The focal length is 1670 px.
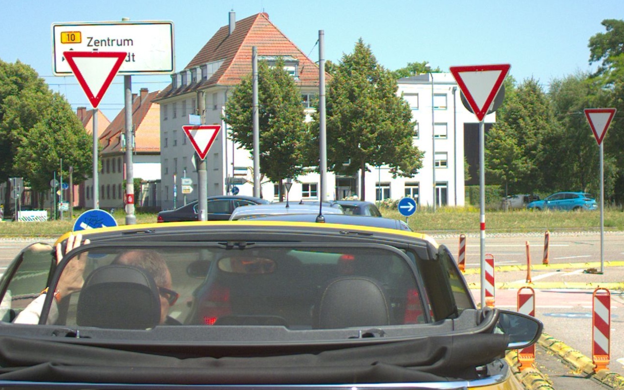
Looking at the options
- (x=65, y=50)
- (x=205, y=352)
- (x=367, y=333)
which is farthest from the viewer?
(x=65, y=50)

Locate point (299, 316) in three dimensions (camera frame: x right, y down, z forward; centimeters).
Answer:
(-3, 34, 465)

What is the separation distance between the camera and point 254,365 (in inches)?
149

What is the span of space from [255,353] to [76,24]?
2219 centimetres

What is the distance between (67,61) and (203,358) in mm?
21653

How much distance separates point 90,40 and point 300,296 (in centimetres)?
2124

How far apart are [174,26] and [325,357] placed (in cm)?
2143

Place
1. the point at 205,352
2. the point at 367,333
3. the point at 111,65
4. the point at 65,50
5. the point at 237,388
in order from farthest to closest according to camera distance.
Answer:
the point at 65,50
the point at 111,65
the point at 367,333
the point at 205,352
the point at 237,388

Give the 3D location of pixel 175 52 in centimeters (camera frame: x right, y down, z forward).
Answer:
(-209, -216, 2564)

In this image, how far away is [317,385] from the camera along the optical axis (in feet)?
12.3

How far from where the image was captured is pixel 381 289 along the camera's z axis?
183 inches

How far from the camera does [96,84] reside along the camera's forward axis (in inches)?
841

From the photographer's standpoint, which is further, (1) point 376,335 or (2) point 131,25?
(2) point 131,25

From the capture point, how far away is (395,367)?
372 cm

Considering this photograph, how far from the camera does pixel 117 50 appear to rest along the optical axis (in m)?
25.5

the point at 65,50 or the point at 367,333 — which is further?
the point at 65,50

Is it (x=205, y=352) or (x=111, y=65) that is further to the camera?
(x=111, y=65)

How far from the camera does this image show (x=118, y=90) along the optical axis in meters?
21.3

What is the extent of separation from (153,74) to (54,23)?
1.67 m

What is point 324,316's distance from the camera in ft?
15.2

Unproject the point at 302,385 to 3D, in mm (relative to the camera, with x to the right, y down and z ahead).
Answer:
(-21, 419, 3708)

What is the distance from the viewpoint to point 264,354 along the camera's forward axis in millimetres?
4546

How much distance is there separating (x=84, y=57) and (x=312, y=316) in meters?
17.1
